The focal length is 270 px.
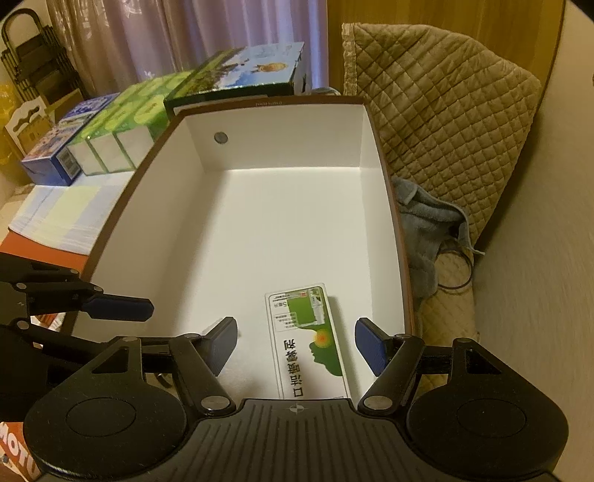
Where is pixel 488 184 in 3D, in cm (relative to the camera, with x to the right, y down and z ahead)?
(44.0, -16.4, 50.6)

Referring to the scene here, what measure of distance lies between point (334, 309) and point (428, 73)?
0.452 metres

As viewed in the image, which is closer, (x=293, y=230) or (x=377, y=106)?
(x=293, y=230)

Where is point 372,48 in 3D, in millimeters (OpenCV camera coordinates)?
(137, -368, 374)

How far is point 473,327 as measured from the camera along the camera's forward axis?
0.553m

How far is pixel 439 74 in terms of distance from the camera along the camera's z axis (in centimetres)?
37.7

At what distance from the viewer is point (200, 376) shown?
69mm

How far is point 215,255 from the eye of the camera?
32.4 cm

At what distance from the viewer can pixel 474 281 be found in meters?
0.734

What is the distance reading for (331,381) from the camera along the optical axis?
0.205 meters

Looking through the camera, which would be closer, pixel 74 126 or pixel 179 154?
pixel 179 154

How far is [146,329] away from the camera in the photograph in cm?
26.3

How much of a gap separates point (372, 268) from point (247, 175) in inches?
9.21

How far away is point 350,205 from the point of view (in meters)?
0.349

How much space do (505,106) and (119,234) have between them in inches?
25.72

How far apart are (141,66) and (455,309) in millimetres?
1932

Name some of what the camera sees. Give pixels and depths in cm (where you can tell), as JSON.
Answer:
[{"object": "blue box", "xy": [56, 148]}, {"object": "landscape-print carton", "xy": [245, 71], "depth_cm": 36.1}, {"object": "quilted cushion", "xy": [446, 122], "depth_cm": 45.0}]

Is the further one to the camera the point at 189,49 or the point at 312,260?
the point at 189,49
